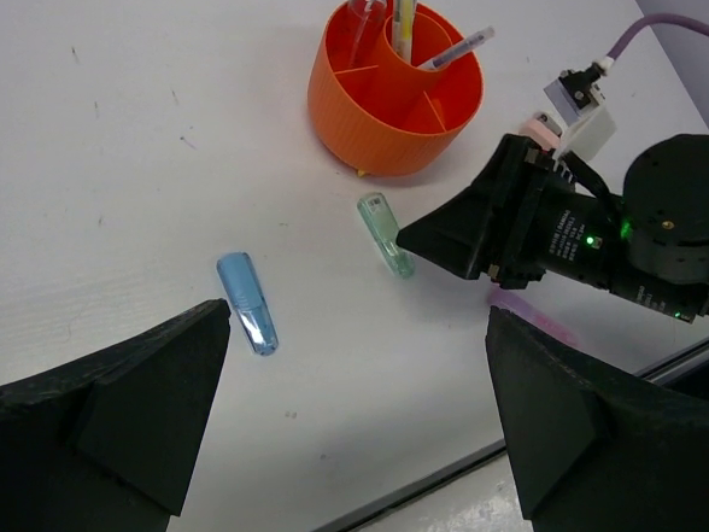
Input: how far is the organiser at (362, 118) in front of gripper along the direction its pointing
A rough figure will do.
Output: 0.25 metres along the approach axis.
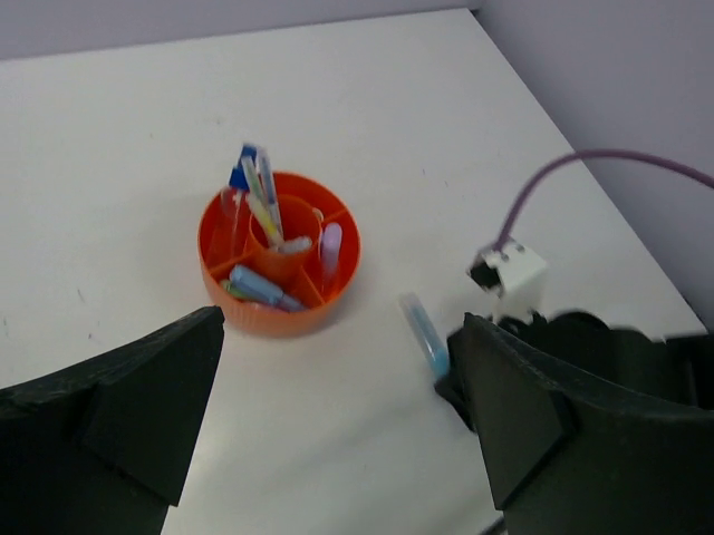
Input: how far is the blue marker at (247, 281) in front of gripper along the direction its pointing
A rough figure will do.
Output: 0.15 metres along the approach axis.
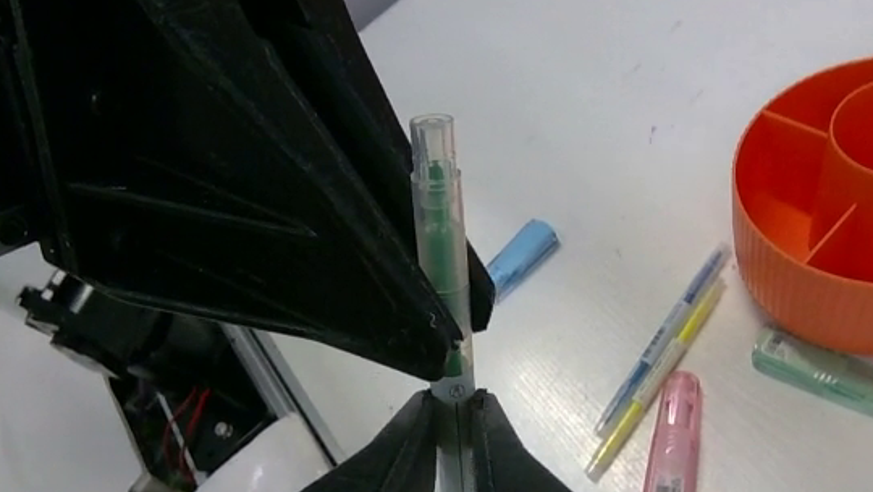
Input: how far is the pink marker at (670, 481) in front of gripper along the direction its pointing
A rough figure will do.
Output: 0.08 metres along the approach axis.
